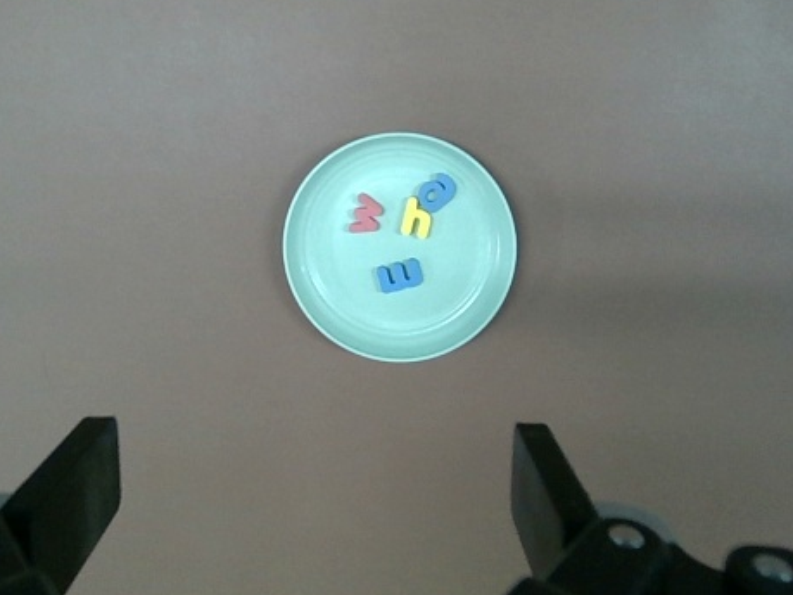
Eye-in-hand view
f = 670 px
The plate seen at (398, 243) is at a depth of 59.4 centimeters.
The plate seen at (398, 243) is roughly 19.8 centimeters across.
